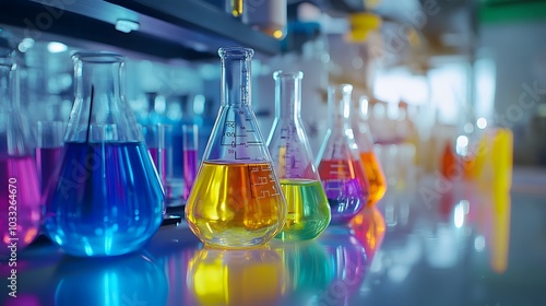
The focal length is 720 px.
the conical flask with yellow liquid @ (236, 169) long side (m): 0.173
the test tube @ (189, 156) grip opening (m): 0.016
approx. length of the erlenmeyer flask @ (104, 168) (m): 0.168
